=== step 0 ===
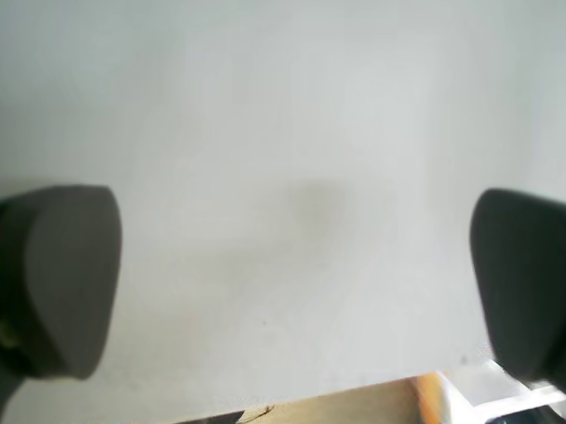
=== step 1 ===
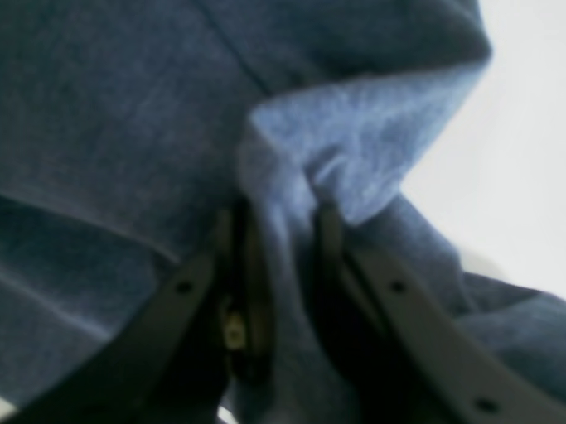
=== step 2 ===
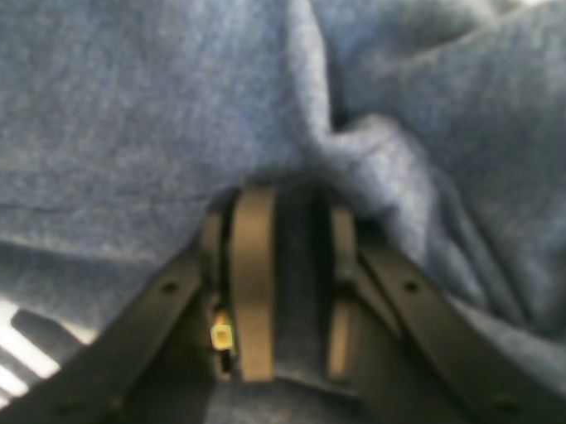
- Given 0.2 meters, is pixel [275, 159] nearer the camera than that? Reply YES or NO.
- YES.
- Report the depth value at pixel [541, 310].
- 0.100 meters.
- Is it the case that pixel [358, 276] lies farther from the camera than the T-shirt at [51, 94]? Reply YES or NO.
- NO.
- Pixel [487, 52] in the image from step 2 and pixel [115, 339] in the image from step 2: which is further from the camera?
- Pixel [487, 52] in the image from step 2.
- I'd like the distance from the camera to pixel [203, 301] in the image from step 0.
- 0.162 meters.
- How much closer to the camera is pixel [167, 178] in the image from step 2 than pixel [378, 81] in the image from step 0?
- 0.044 meters.
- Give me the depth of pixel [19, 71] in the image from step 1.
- 0.137 meters.
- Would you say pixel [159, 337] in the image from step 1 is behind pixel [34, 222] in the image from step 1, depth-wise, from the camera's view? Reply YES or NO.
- NO.
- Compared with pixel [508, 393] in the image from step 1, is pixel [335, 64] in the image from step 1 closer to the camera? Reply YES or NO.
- NO.
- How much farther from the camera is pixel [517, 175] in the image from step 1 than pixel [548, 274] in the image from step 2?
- 0.068 meters.
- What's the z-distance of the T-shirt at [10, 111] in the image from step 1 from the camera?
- 0.139 meters.
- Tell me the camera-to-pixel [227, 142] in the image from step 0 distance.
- 0.152 meters.
